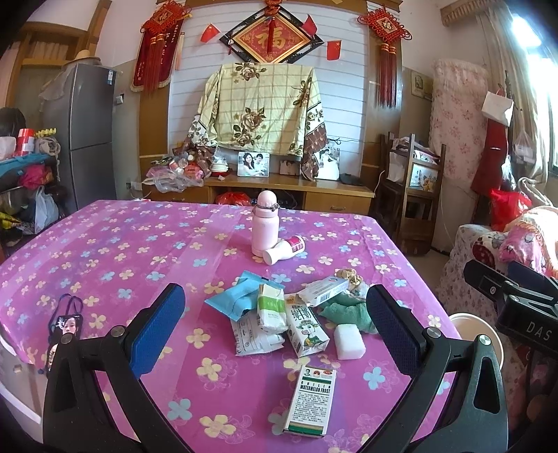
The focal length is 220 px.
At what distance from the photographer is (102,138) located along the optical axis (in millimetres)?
1238

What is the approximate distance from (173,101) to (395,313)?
81.71 inches

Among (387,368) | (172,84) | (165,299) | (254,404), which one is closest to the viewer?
(165,299)

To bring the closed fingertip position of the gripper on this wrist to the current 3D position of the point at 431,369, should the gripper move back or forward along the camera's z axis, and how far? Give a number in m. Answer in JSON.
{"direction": "back", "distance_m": 0.087}

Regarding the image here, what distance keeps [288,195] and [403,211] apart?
0.870 m

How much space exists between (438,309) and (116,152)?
2.608 metres

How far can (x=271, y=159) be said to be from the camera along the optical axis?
1729 mm

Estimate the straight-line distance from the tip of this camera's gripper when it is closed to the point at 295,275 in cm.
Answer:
36.9

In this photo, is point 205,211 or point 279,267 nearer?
point 279,267

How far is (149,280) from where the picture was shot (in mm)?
417

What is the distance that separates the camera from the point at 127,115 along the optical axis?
1527mm

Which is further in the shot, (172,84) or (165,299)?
(172,84)

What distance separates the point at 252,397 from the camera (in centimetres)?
22.0

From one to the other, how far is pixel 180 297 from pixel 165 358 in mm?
253

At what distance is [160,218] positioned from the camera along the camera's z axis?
28.87 inches

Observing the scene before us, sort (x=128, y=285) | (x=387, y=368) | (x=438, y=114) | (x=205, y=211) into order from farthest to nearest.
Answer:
(x=438, y=114), (x=205, y=211), (x=128, y=285), (x=387, y=368)

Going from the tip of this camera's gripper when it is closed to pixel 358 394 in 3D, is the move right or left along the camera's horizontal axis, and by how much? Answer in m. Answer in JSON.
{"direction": "right", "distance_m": 0.117}

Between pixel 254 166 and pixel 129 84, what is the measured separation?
5.286 ft

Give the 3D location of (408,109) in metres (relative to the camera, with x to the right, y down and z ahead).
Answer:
(1.233, -1.105, 1.494)

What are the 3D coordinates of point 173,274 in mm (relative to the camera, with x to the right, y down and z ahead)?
(-238, 107, 450)

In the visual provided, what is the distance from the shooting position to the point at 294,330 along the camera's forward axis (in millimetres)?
299

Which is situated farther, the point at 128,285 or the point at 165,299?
the point at 128,285

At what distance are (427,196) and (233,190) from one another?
4.981 ft

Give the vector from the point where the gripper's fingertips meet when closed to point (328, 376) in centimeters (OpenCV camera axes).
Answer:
(7.0, 16.4, 10.1)

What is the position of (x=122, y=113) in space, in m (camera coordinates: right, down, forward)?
(-1.548, -1.156, 1.513)

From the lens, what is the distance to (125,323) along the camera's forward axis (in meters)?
0.294

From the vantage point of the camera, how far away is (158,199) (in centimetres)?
148.7
